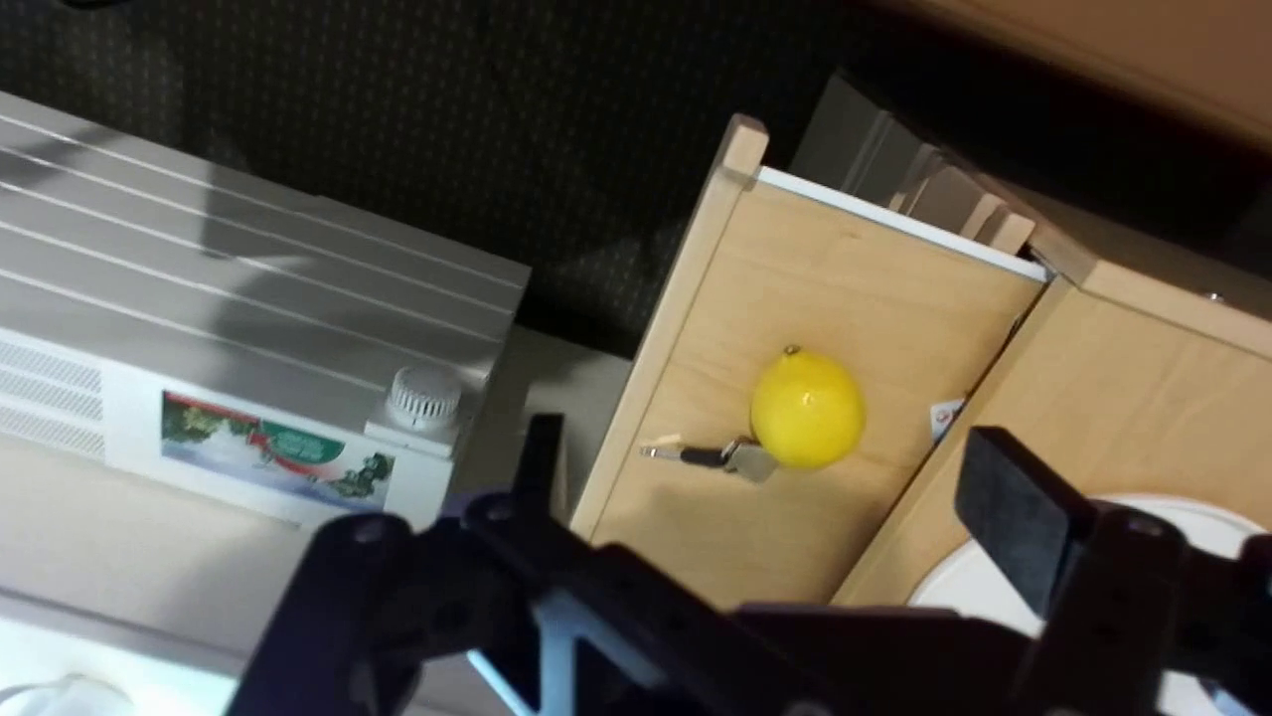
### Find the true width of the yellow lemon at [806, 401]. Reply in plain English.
To grasp the yellow lemon at [806, 401], the gripper must open about 7.2 cm.

